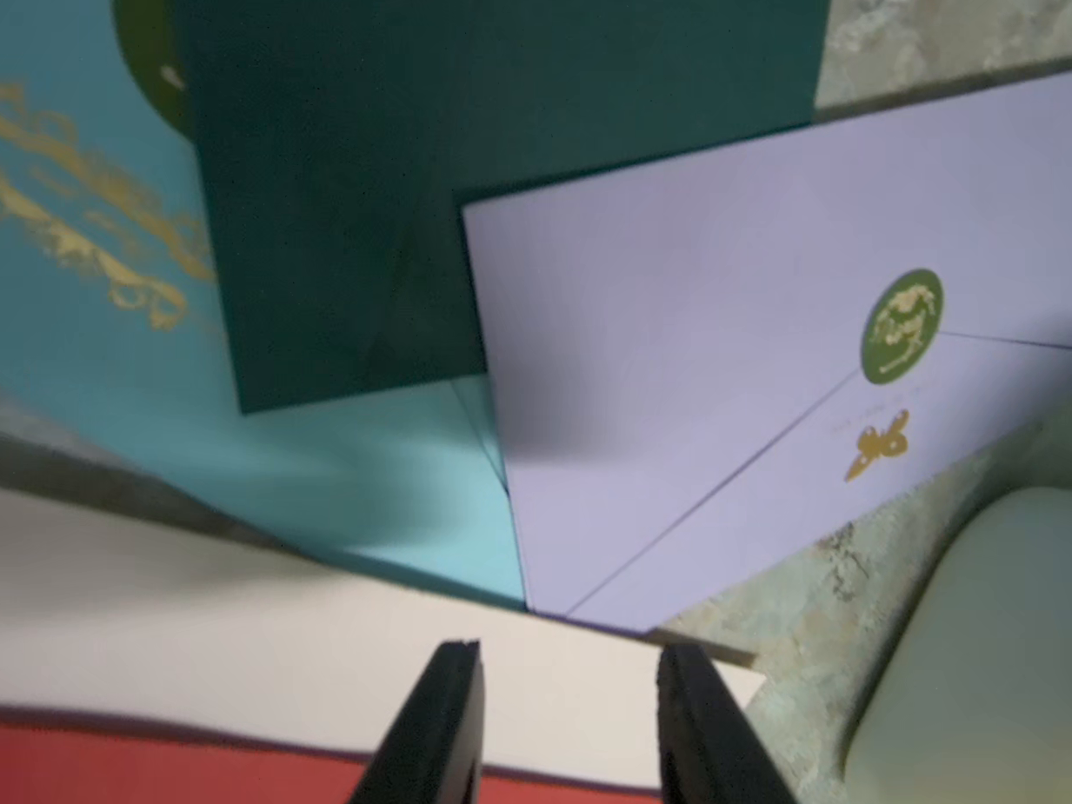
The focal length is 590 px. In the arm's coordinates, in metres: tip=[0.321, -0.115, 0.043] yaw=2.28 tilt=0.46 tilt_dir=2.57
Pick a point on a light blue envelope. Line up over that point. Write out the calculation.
Light blue envelope: pixel (16, 182)
Where the gripper would land: (502, 540)
Error right in the image ≈ -0.062 m
Error up in the image ≈ 0.073 m
Image right, in the arm's axes = (cos(yaw), sin(yaw)) = (cos(2.28), sin(2.28)) = (-0.651, 0.759)
Image up, in the arm's axes = (-sin(yaw), cos(yaw)) = (-0.759, -0.651)
Move = error right × image right + error up × image up = -0.062 × (-0.651, 0.759) + 0.073 × (-0.759, -0.651) = (-0.015, -0.095) m
New position = tip + move = (0.321, -0.115) + (-0.015, -0.095) = (0.306, -0.210) m
Distance to move = √((-0.015)² + (-0.095)²) = 0.096 m
Lined up before moving (within 0.02 m)? 0.096 ≥ 0.02, so no
